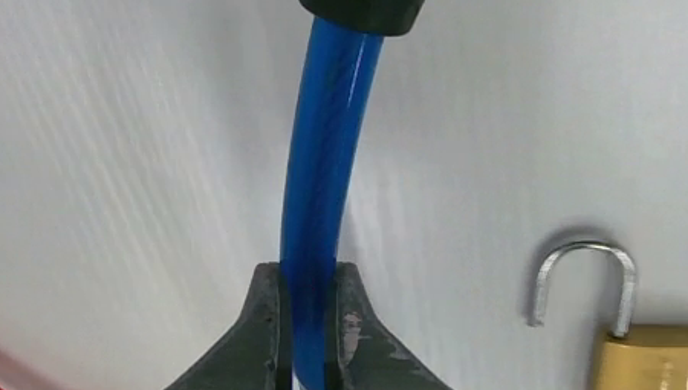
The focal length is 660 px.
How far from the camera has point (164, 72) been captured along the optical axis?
7.56 inches

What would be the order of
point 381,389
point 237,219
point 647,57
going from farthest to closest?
point 237,219, point 647,57, point 381,389

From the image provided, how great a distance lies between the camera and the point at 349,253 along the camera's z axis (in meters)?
0.213

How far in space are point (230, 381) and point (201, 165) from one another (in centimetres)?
12.7

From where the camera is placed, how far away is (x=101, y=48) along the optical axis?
190mm

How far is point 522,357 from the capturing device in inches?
8.92

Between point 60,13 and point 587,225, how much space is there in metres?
0.169

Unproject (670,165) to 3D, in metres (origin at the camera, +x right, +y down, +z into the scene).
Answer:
(0.096, -0.009, 0.198)

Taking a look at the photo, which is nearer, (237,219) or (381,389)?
(381,389)

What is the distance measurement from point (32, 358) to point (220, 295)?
0.251 ft

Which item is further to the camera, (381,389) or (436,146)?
(436,146)

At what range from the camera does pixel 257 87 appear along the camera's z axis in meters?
0.193

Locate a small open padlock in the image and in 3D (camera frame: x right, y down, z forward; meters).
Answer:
[650,366], at (0.097, 0.054, 0.212)

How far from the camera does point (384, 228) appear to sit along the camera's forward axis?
0.210 m

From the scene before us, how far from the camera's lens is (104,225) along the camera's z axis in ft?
0.698

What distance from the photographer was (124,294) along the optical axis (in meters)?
0.223

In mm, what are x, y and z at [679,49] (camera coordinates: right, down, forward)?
(92, -40, 184)

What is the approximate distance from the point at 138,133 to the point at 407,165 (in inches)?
3.25
